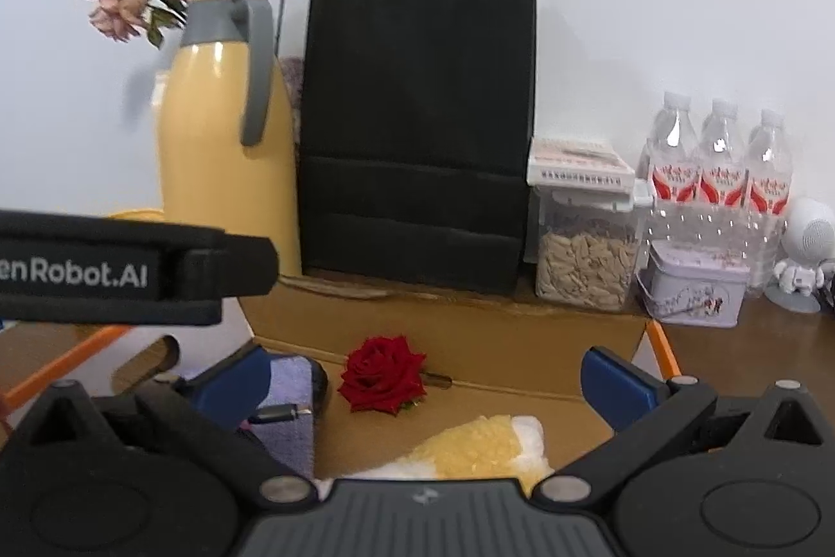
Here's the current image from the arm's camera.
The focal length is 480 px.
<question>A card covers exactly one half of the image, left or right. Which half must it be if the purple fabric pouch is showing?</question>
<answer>Right</answer>
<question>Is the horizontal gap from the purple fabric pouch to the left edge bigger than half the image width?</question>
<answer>No</answer>
